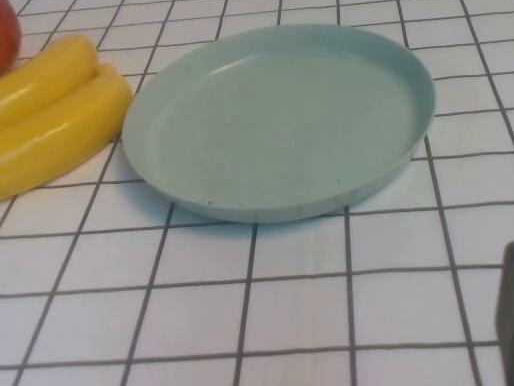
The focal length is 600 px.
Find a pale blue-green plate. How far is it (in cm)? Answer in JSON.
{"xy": [280, 124], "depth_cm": 38.4}
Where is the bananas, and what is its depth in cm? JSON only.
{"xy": [55, 112], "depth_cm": 36.8}
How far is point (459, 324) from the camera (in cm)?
26.3
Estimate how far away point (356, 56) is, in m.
0.431
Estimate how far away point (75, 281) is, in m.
0.306
